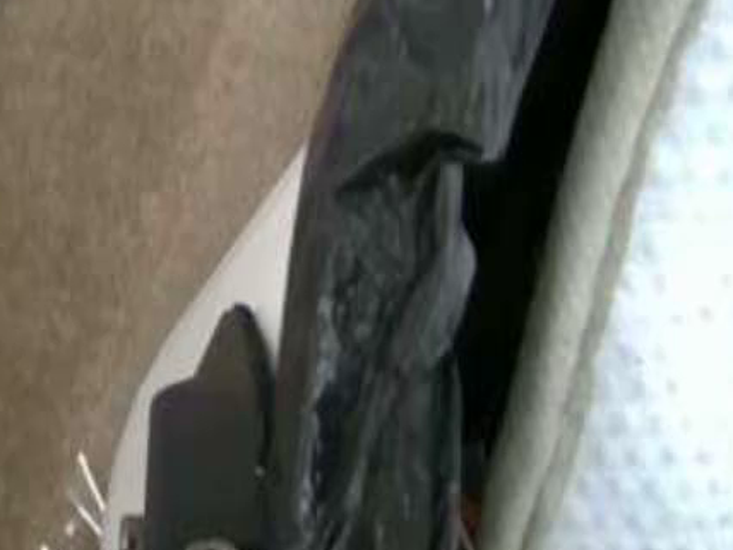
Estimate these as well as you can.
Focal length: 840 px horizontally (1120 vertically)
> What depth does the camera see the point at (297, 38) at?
56.7 cm
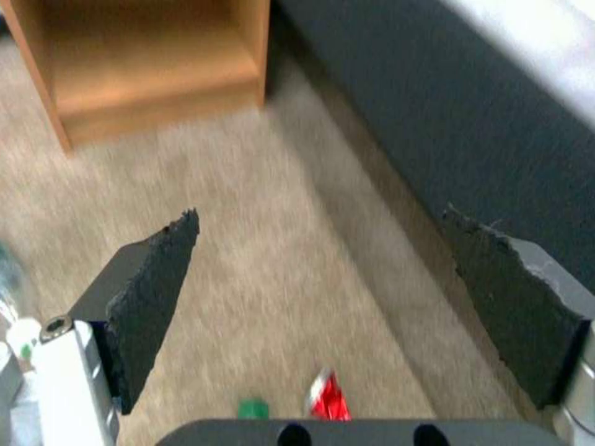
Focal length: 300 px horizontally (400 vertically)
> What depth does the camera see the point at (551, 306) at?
7.4 cm
